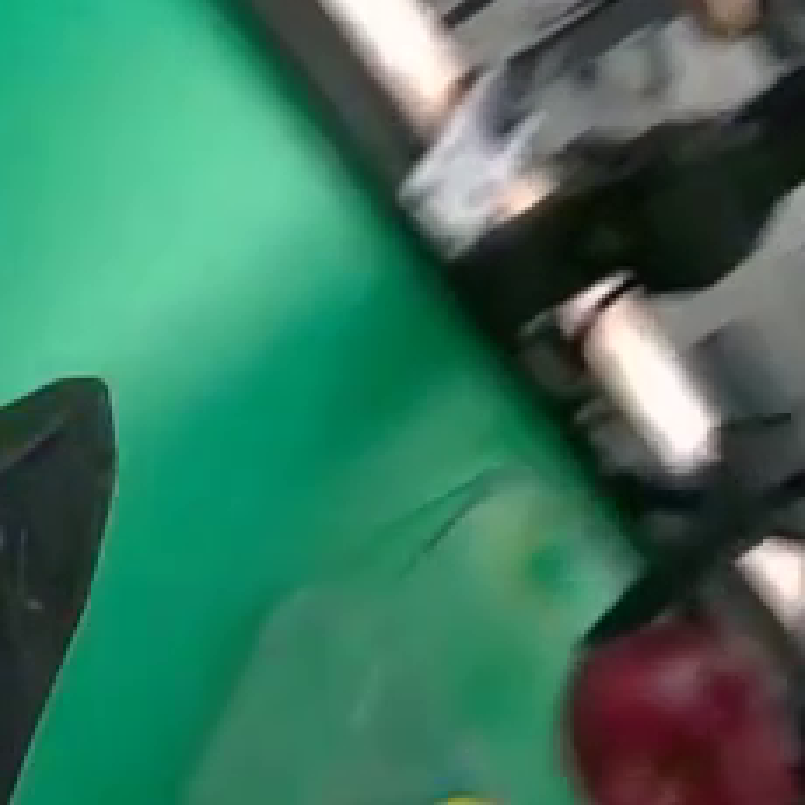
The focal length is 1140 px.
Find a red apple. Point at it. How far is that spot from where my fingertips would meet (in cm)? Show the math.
Where the fingertips would meet: at (540, 439), depth ~ 11.0 cm
Red apple: at (680, 719), depth ~ 31.9 cm
Ahead = object depth - fingertip depth = 31.9 - 11.0 = 20.9 cm
Right of the fingertips ~ 5.9 cm
Down from the fingertips ~ 11.6 cm
Total distance = sqrt(ahead**2 + right**2 + down**2) = sqrt(20.9**2 + 5.9**2 + 11.6**2) = 24.6 cm
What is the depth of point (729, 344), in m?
0.359
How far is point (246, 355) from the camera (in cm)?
48.5
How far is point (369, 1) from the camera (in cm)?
69.9
